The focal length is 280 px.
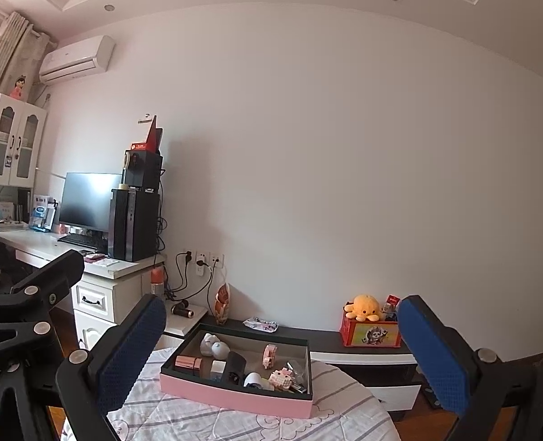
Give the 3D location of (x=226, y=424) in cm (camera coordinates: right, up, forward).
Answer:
(-7.9, -34.5, 37.5)

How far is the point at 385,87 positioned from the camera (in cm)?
152.6

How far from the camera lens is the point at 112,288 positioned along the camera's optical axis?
1087mm

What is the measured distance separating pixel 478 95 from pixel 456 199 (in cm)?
85.3

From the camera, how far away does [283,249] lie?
157.9cm

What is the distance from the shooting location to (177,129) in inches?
64.47

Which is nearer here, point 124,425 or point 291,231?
point 124,425

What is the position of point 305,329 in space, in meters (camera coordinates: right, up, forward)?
(0.201, -0.651, 1.564)

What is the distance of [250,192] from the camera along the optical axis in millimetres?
1594

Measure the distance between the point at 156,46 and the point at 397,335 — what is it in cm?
251.7

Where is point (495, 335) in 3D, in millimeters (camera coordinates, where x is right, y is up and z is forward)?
(1672, -874, 1443)

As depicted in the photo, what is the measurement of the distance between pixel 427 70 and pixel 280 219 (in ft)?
4.769

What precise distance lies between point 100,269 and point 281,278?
0.981 m

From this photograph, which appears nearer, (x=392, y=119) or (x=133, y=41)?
(x=392, y=119)

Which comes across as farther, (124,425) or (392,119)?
(392,119)

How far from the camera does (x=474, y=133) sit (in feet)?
4.820

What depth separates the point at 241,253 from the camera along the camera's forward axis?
62.97 inches

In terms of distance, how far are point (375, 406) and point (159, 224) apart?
1.542 m

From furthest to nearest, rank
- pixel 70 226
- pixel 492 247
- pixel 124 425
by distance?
1. pixel 70 226
2. pixel 492 247
3. pixel 124 425

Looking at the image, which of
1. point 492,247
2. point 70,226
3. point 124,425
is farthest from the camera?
point 70,226

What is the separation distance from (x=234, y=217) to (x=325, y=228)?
0.525 metres

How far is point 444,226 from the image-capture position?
149.6cm

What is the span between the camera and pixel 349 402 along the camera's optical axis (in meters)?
0.454
